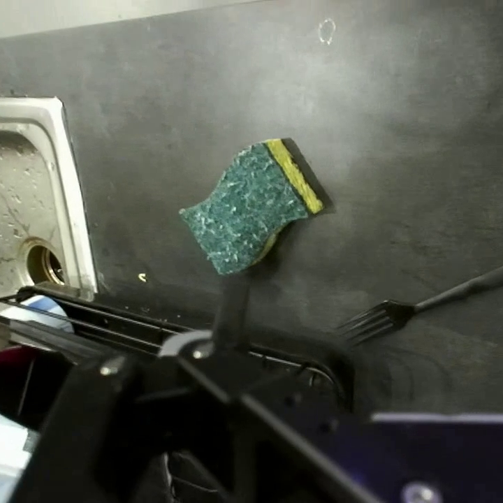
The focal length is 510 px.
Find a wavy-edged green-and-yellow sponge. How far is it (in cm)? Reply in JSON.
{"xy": [246, 210], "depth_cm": 41.2}
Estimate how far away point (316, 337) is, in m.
0.446
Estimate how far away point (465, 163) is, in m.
0.350
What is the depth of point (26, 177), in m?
0.763
